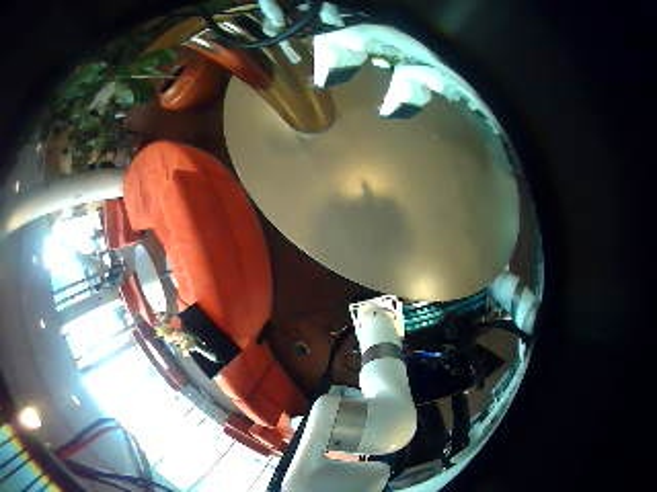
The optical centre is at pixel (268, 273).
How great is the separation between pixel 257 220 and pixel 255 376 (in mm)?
1400

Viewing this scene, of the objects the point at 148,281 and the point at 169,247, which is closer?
the point at 169,247

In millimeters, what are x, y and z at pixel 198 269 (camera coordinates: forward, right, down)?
(715, -342, -16)

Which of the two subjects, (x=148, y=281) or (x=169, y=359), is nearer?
(x=148, y=281)

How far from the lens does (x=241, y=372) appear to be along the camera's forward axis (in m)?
1.19

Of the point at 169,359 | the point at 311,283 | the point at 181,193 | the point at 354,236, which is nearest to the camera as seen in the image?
the point at 354,236

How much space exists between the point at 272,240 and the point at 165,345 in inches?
169.36

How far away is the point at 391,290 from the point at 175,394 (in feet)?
17.22

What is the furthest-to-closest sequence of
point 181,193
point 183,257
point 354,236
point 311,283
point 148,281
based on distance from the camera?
point 148,281, point 311,283, point 183,257, point 181,193, point 354,236

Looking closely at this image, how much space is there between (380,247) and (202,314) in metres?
0.85

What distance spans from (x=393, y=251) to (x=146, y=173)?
77.41 inches

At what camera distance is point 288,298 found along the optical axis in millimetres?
1224

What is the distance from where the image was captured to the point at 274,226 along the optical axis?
3.608ft

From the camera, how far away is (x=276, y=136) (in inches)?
10.38

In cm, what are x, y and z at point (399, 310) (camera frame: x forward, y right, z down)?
(30.5, 33.1, 9.6)

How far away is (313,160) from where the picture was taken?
0.833ft

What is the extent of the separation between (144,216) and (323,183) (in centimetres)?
183.2

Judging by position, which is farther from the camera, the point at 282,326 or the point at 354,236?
the point at 282,326

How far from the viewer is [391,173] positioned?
19.5 cm

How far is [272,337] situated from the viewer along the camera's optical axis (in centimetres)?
146.7

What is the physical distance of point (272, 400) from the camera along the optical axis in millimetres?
1295

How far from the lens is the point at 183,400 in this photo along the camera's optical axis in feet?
10.44

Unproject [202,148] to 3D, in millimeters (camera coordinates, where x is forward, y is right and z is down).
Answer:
(1175, -647, -1232)
